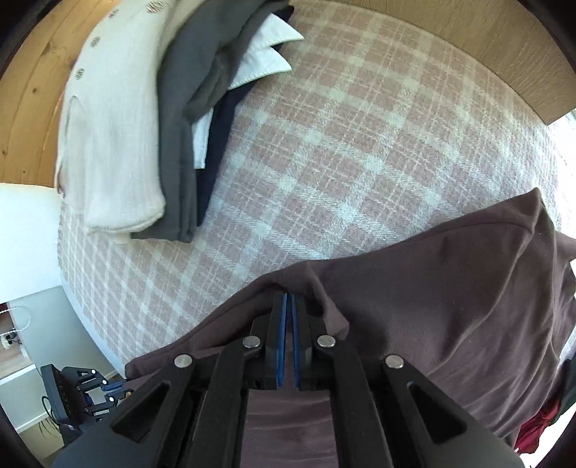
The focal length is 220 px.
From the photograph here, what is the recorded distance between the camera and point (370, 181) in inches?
5.68

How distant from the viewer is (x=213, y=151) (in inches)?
6.58

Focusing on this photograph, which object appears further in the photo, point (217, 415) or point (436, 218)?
point (436, 218)

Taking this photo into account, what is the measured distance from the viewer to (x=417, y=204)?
0.138 m

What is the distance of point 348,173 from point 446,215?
8.1 centimetres

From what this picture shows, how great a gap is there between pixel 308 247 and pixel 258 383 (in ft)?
0.346

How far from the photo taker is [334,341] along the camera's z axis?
0.078 meters

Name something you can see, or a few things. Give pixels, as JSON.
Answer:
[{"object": "garment", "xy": [449, 288]}]

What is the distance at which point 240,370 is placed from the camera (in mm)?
63

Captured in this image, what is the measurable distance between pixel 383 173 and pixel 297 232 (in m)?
0.075

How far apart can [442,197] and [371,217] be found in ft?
0.195

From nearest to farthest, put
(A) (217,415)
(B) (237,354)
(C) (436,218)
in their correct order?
(A) (217,415)
(B) (237,354)
(C) (436,218)

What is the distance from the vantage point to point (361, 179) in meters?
0.146

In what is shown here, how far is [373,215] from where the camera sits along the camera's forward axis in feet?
0.480

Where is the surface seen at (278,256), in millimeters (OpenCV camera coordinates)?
(-8, 12, 165)

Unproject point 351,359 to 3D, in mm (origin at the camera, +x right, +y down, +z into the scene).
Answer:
(22, 42, 68)

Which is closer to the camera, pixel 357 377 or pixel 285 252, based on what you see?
pixel 357 377

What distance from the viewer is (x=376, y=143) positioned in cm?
14.0
